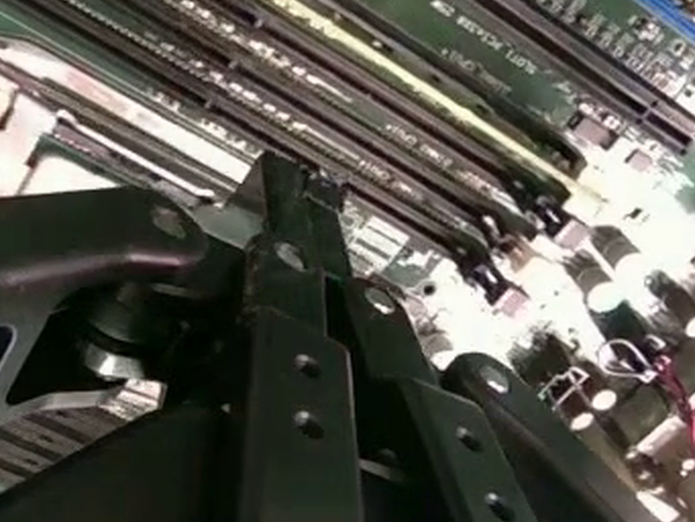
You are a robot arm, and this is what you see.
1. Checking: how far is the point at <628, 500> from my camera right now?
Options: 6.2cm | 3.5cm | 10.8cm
10.8cm
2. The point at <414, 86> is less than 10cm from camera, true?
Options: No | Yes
No
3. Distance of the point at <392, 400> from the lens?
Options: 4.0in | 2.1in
4.0in
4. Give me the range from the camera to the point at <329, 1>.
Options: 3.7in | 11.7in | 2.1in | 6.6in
6.6in
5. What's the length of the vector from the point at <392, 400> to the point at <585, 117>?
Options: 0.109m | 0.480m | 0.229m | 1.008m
0.109m
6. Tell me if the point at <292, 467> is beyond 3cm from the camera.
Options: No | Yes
Yes
